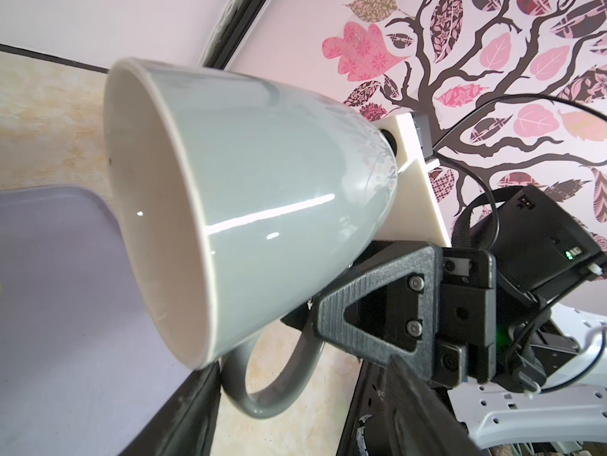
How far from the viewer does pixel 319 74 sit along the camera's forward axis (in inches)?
24.97

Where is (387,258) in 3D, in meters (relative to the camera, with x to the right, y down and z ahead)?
(0.043, 0.014, 0.141)

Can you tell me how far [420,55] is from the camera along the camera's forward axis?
0.546 meters

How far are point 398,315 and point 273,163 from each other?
0.386 feet

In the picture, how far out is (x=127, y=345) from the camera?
282 millimetres

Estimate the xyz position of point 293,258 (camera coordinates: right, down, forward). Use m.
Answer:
(-0.003, 0.008, 0.078)

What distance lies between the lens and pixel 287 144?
75mm

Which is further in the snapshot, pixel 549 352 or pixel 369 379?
pixel 369 379

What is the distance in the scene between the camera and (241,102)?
7.1cm

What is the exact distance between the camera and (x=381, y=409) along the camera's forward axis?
48.5 cm

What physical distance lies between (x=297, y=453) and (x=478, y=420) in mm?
222

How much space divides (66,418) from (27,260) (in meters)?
0.141

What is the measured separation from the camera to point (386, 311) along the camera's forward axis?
15.6 centimetres

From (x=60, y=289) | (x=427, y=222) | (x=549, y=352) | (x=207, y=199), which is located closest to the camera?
(x=207, y=199)

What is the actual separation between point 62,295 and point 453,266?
341 mm

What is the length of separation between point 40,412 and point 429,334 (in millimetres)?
293

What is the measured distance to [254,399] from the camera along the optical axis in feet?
0.330

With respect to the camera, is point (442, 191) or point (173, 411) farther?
point (442, 191)

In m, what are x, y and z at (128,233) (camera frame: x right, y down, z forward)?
(-0.065, 0.002, 0.101)

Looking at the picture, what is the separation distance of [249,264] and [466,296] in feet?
0.447

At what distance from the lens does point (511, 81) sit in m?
0.501

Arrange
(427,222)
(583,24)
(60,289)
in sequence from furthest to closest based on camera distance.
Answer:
1. (583,24)
2. (60,289)
3. (427,222)
